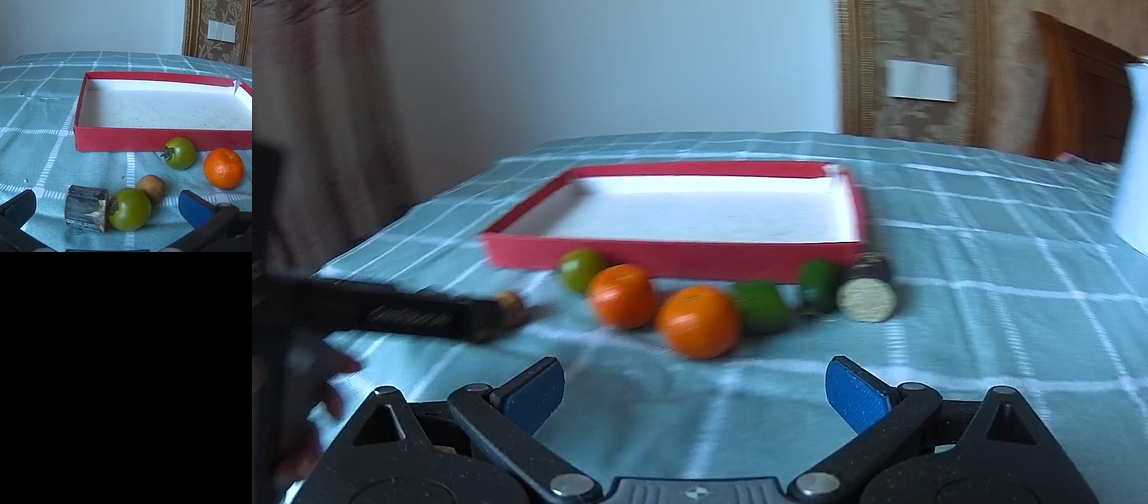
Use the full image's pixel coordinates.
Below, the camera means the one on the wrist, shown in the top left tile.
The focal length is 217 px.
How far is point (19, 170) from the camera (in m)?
0.225
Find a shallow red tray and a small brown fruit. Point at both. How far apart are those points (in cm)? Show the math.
Shallow red tray: at (129, 141), depth ≈ 23.8 cm
Small brown fruit: at (151, 185), depth ≈ 18.0 cm
Difference across the image ≈ 4.0 cm
Depth difference = 23.8 − 18.0 = 5.8 cm
Distance = √(difference across the image² + depth difference²) = √(4.0² + 5.8²) = 7.0 cm
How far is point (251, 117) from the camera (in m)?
0.327
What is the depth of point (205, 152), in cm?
25.1
